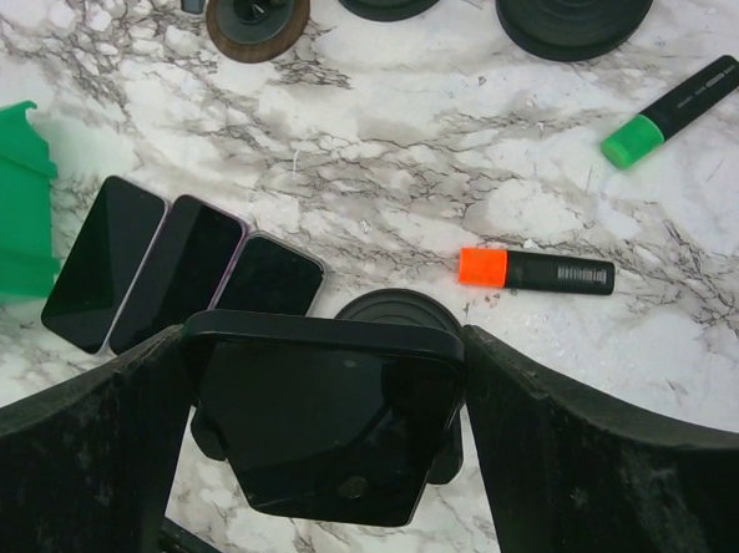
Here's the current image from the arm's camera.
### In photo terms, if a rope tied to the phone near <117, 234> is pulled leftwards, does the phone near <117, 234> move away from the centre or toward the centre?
away from the centre

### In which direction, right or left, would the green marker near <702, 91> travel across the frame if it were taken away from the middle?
right

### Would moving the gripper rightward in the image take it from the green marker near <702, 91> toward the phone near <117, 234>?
no

